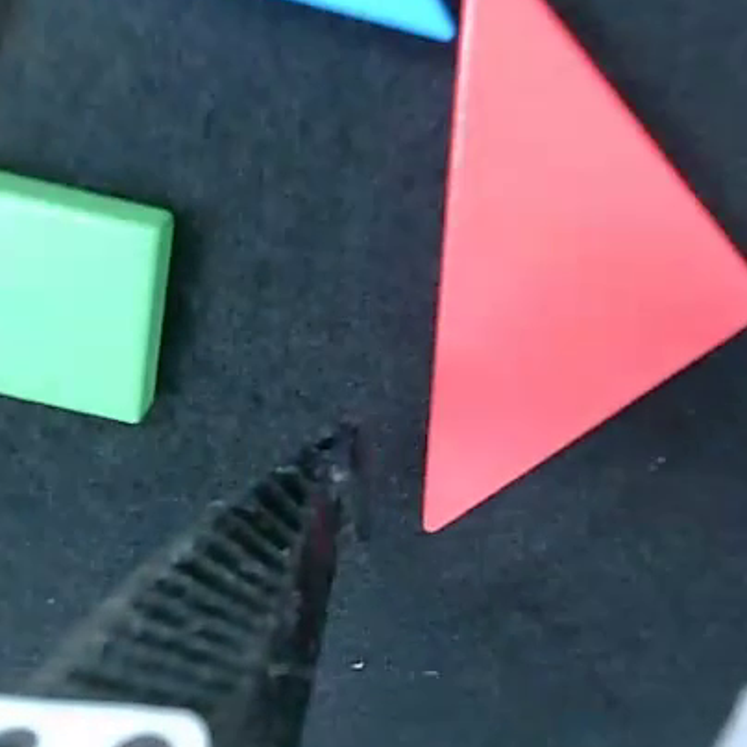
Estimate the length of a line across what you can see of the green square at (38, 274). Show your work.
Real size ≈ 3.7 cm
Edge pixels: (12, 396), (58, 183)
Apparent size = √((58 - 12)² + (396 - 183)²) = 218 px
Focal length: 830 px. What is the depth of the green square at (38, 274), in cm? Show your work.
Distance = focal length × real size / apparent size = 830 × 3.7 / 218 = 14.1 cm
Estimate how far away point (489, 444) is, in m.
0.142
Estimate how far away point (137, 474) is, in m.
0.155
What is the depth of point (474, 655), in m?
0.173
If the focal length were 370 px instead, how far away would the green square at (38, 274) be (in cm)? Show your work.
Distance = focal length × real size / apparent size = 370 × 3.7 / 218 = 6.3 cm
